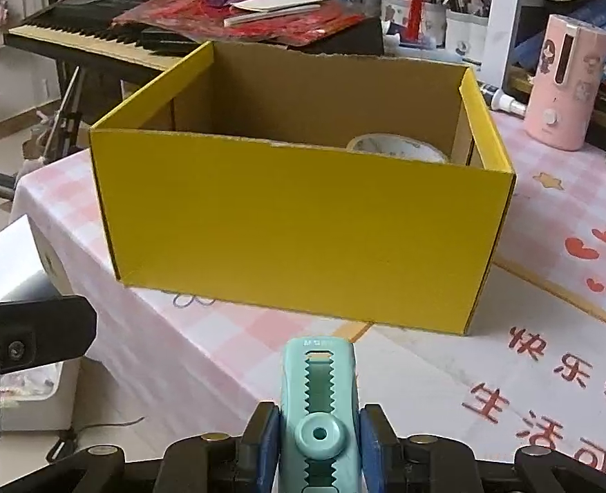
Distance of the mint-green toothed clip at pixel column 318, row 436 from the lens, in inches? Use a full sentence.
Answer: By my estimate, the mint-green toothed clip at pixel column 318, row 436 is 5.1 inches from the camera.
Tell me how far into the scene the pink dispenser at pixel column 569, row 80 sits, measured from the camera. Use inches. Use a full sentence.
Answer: Seen from the camera, the pink dispenser at pixel column 569, row 80 lies at a depth of 21.4 inches.
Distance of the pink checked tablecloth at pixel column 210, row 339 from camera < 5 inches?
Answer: no
